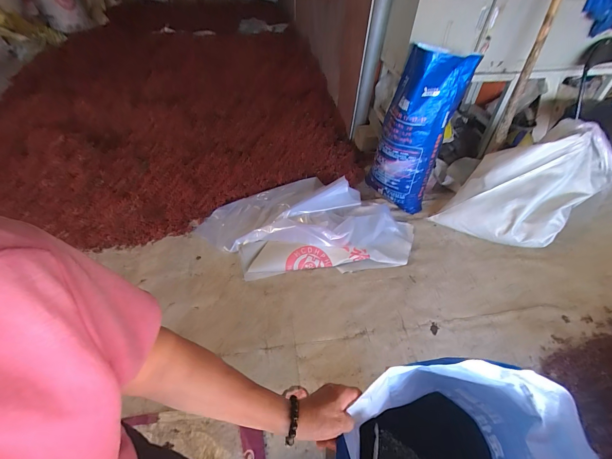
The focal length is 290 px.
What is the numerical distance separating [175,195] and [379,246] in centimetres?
121.9

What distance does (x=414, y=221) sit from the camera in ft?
5.653

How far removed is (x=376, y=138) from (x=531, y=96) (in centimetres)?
105.5

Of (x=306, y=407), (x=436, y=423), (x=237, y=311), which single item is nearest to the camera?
(x=306, y=407)

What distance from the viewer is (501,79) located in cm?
169.4

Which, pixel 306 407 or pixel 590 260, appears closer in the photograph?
pixel 306 407

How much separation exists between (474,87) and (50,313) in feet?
7.438

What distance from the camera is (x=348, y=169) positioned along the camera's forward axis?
191.0 cm

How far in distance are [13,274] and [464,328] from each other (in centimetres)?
151.1

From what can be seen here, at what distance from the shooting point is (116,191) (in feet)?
5.535

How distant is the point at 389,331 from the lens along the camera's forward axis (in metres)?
1.309

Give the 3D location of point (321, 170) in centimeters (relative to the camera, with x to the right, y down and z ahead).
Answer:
(10.5, -38.9, 192.2)

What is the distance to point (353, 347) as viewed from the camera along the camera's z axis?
1.282 meters

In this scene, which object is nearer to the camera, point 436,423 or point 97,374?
point 97,374

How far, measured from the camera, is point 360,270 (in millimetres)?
1496

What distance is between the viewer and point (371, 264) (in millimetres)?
1491

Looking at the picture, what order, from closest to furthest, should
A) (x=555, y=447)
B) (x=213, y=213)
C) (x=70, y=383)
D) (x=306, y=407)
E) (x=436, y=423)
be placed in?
(x=70, y=383) → (x=306, y=407) → (x=555, y=447) → (x=436, y=423) → (x=213, y=213)

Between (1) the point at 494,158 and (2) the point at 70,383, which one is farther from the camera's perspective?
(1) the point at 494,158

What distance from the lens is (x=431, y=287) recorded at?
146.4 centimetres

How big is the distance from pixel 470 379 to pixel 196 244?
4.653 ft

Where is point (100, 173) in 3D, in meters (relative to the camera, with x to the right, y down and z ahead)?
(-1.188, -0.326, 1.677)

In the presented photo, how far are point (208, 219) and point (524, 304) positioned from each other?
1.724 metres

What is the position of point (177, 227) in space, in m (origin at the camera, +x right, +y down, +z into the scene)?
(-0.735, -0.010, 1.659)
